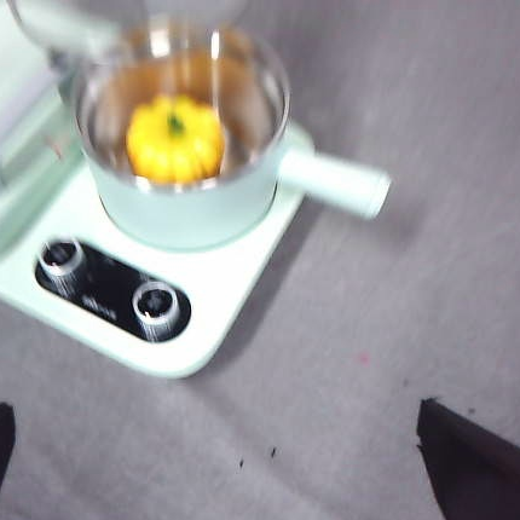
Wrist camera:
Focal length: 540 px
the pumpkin @ <174, 137> relative to gripper ... Left by 3.2 cm, then up by 2.8 cm, then forward by 33.7 cm
depth to the steamer @ <182, 215> ... 39.3 cm
the steamer @ <182, 215> side-to-side offset ... Left by 2.4 cm
